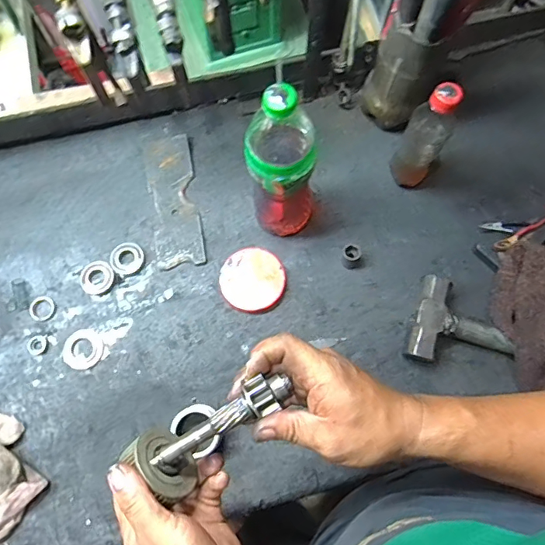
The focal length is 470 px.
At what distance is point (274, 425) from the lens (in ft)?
1.221

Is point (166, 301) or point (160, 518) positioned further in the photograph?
point (166, 301)

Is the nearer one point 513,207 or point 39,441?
point 39,441

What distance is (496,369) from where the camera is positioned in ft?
2.075

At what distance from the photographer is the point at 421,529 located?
0.358 m

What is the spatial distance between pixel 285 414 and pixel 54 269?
45.7 cm

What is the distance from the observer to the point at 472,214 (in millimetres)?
692

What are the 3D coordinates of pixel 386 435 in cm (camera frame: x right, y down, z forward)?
(8.8, 12.7, 36.7)

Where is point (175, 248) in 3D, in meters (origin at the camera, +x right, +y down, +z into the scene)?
(-0.138, -0.035, 0.677)

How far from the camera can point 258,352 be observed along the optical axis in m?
0.377

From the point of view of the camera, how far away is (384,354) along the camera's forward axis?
0.641 m

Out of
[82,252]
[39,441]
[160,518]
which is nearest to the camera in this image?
[160,518]

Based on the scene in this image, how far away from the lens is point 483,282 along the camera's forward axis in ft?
2.158

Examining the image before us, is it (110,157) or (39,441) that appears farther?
(110,157)

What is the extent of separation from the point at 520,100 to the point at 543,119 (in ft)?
0.157

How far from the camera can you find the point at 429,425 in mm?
378

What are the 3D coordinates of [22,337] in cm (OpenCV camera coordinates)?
(-34.1, 8.9, 64.7)

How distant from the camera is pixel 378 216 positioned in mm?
691

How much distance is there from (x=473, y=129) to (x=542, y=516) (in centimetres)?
57.6

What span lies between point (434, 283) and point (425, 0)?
334 millimetres

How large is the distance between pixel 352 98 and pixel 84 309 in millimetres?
508

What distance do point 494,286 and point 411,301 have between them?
110 mm

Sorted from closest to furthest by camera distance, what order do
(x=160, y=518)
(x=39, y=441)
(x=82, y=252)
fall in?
1. (x=160, y=518)
2. (x=39, y=441)
3. (x=82, y=252)
